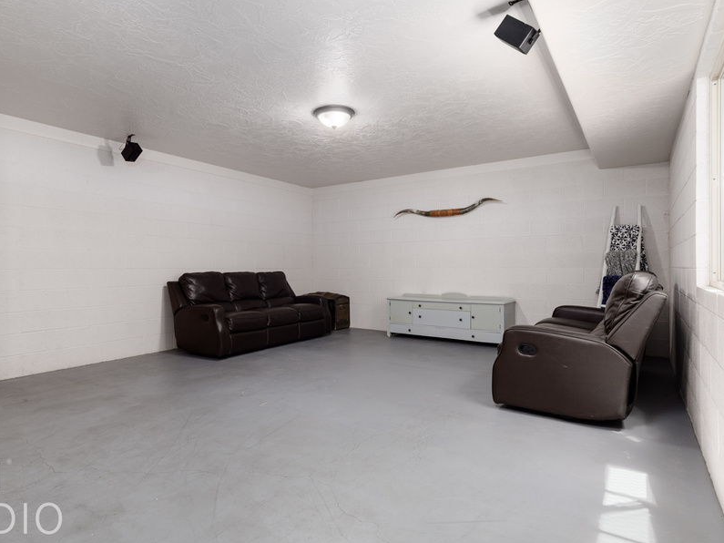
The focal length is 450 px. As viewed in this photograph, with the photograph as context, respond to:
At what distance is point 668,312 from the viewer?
16.9ft

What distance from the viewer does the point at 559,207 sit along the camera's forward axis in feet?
18.9

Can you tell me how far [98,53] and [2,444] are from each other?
8.12ft

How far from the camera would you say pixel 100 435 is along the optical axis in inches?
104

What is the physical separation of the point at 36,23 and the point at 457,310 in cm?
510

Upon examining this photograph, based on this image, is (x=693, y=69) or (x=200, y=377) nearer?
(x=693, y=69)

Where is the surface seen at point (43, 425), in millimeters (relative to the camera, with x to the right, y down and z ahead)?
(-2082, 1001, 2789)

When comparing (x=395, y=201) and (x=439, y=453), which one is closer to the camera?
(x=439, y=453)

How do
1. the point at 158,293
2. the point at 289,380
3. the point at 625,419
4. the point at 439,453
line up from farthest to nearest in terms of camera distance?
1. the point at 158,293
2. the point at 289,380
3. the point at 625,419
4. the point at 439,453

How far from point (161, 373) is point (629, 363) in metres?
3.83

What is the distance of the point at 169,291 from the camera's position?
5.24m

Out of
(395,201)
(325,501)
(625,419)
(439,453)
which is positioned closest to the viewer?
(325,501)

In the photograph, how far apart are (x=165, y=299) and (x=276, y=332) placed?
1441mm

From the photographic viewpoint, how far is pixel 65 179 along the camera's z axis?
4.41m

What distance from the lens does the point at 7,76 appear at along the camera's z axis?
122 inches

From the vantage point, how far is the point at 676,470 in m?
2.36

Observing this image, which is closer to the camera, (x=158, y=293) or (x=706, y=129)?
(x=706, y=129)

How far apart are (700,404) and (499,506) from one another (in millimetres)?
1523

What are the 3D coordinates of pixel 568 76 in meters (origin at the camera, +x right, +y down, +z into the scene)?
(1.30, -1.23, 2.90)

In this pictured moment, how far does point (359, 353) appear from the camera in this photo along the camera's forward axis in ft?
17.3

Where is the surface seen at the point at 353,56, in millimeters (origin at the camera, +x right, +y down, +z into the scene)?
(-60, -1408, 2897)

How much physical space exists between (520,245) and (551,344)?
323 cm

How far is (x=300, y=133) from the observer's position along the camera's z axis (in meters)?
4.60
